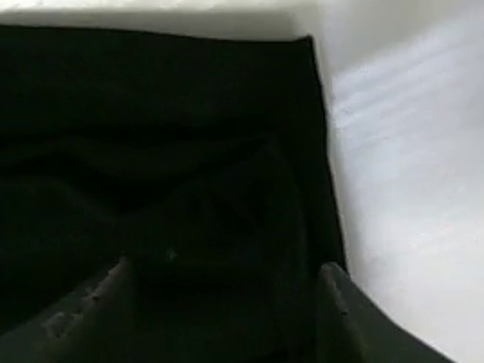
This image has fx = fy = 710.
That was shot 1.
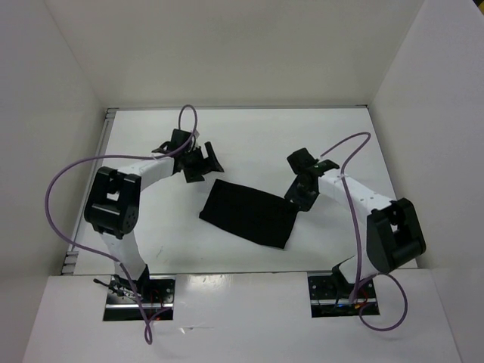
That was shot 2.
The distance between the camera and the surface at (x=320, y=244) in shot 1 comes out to 199 mm.
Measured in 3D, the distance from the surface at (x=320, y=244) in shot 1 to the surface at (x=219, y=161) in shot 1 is 38 mm.
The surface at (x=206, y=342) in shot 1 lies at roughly 218 mm from the camera.
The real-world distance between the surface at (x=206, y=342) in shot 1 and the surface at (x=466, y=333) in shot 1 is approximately 81 mm.
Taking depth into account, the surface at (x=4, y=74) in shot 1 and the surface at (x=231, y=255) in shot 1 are 79 mm apart.
